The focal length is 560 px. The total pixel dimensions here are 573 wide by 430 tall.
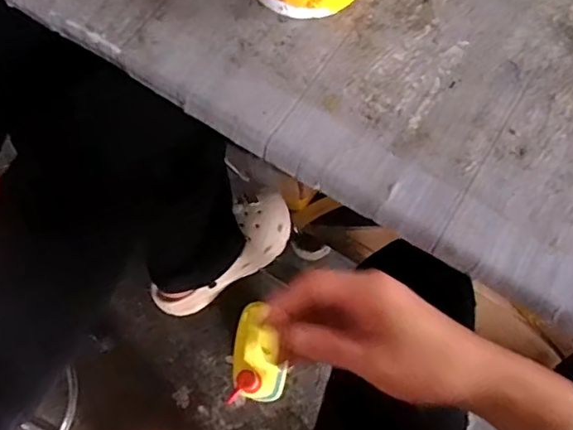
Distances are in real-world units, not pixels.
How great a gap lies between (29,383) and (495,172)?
0.48 metres

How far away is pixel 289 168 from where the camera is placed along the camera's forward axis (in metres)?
0.36

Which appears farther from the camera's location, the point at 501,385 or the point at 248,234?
the point at 248,234

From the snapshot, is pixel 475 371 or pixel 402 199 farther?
pixel 402 199

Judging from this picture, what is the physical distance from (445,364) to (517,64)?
20.6 cm

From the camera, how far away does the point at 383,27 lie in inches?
15.10

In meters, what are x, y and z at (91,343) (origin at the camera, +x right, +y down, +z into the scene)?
(-0.349, 0.234, 1.081)

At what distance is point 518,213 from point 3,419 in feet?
1.60

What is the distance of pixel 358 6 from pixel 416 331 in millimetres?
229

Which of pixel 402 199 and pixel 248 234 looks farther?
pixel 248 234

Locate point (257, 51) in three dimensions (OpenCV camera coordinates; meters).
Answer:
(-0.017, -0.111, 0.384)

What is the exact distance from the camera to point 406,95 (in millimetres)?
363

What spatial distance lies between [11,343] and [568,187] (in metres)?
0.51

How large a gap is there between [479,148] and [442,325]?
11.4cm

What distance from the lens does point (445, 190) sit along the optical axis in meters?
0.34

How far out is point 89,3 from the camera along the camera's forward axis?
407mm

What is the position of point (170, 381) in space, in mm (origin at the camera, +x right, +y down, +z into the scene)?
(-210, 312, 1095)

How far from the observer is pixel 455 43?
0.38 meters

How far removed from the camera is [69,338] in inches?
24.22

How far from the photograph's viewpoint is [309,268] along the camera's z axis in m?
1.13

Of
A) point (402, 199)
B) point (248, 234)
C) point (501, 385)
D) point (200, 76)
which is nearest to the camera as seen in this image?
point (501, 385)

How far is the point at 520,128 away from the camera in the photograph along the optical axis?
34.7 centimetres

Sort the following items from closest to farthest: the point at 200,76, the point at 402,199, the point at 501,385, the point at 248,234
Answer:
1. the point at 501,385
2. the point at 402,199
3. the point at 200,76
4. the point at 248,234
